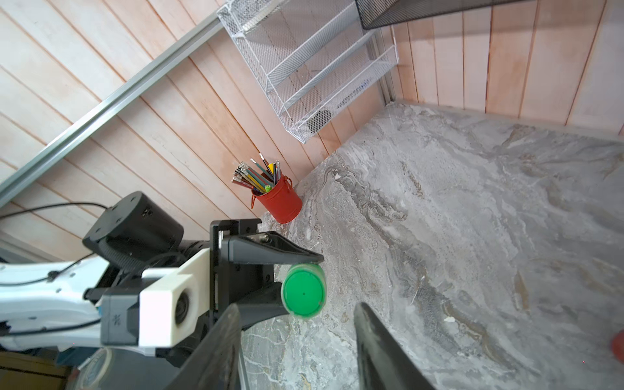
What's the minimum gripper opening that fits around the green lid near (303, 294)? Around 3.4 cm, I'd say.
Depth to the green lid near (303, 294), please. I'd say 15.9 cm.
